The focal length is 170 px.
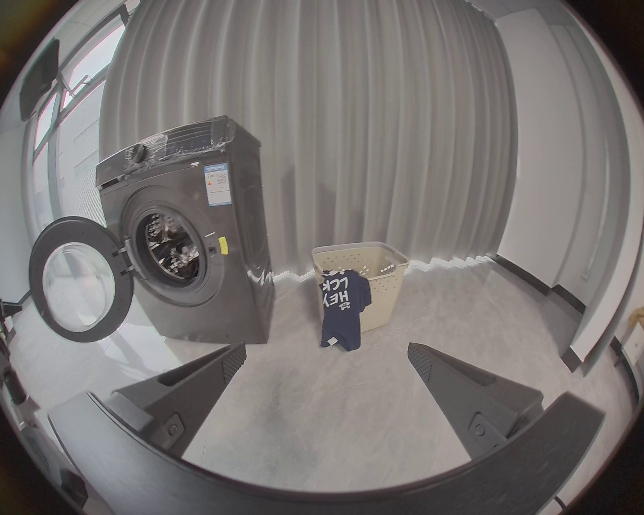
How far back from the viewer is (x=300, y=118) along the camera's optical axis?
755 millimetres

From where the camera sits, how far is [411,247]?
1.201 m

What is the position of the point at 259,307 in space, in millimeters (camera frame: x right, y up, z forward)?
(-239, -191, 627)

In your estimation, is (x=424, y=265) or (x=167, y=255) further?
(x=424, y=265)

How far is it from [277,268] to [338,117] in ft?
3.221

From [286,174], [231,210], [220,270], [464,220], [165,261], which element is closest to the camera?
[231,210]

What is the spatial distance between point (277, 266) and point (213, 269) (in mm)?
640

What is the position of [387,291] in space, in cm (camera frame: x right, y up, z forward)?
(27.1, -14.1, 68.6)

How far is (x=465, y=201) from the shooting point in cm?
108.5

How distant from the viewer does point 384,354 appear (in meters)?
0.652

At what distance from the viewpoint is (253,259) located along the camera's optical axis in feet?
1.958

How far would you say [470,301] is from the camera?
0.908 m

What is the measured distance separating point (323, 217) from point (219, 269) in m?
0.719

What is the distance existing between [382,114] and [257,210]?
90.3 centimetres

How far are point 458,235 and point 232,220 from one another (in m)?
1.644

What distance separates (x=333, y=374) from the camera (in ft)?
1.914

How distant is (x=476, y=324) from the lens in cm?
73.3

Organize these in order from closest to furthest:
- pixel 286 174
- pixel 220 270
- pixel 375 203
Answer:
pixel 220 270
pixel 286 174
pixel 375 203

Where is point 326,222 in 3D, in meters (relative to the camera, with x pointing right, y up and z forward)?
(0.027, 0.219, 1.074)

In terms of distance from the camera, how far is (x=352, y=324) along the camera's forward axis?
0.587m

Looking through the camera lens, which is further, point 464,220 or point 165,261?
point 464,220

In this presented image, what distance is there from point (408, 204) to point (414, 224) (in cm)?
14.5

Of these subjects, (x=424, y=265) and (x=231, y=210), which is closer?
(x=231, y=210)
